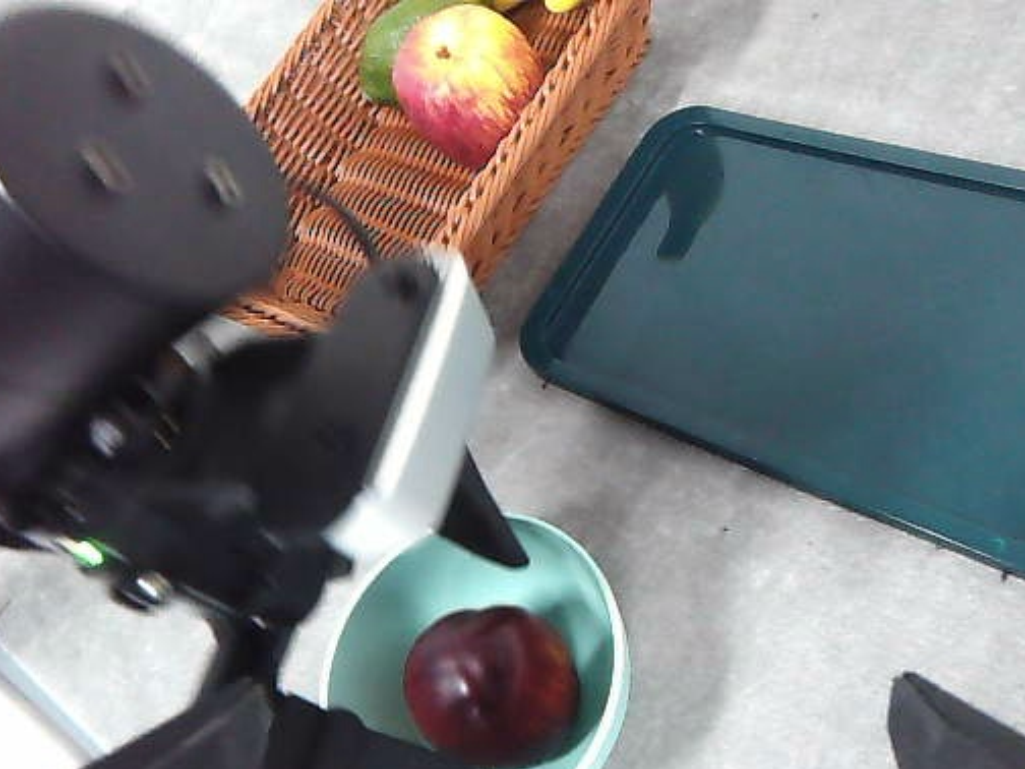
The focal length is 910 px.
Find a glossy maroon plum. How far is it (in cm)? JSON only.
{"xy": [491, 682], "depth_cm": 31.5}
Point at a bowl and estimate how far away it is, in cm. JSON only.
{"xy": [432, 580], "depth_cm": 36.0}
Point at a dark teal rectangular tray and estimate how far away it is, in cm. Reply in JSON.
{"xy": [942, 344], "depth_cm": 36.8}
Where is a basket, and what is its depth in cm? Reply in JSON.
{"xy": [338, 141], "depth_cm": 54.0}
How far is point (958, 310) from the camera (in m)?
0.372
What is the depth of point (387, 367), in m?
0.187
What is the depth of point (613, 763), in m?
0.350
